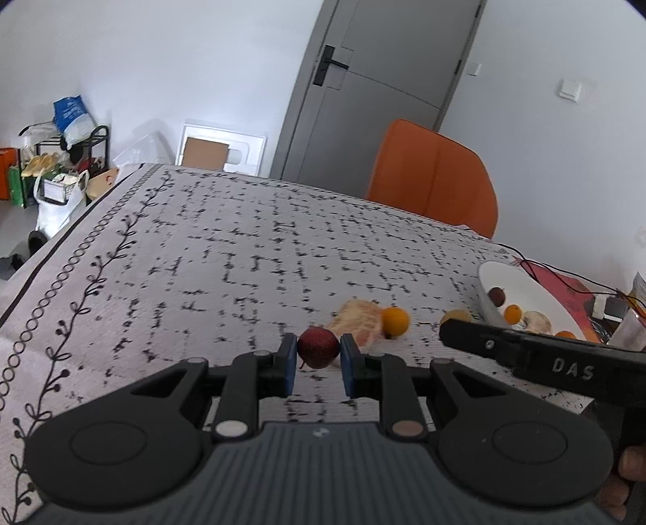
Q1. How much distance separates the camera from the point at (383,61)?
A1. Maybe 1.31 m.

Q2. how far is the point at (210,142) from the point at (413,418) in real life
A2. Best guess: 1.64 m.

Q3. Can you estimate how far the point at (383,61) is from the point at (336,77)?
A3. Approximately 0.28 m.

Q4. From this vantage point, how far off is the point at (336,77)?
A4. Approximately 1.34 m.

